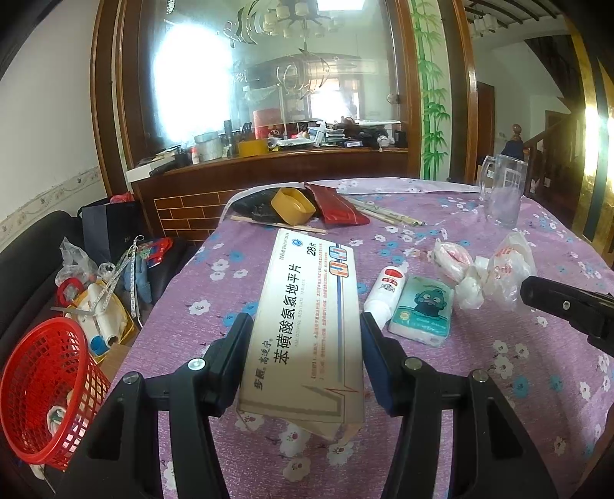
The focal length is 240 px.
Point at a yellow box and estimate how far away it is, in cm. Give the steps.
Location: (294, 206)
Edge pixels: (277, 191), (307, 221)
Span in pixels = sqrt((307 - 277)^2 + (221 - 191)^2) = 42 px
Real span: about 7.3 cm
Depth = focal length * real span / span in pixels = 240 * 7.3 / 42 = 41.7 cm
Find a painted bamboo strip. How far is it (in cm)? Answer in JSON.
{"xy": [432, 88], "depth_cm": 67.5}
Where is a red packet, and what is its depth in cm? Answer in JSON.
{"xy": [338, 207], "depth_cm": 40.7}
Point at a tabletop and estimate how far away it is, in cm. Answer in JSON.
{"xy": [185, 345], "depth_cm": 19.9}
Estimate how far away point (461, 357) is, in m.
0.163
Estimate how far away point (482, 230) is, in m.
0.358
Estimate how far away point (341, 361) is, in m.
0.095
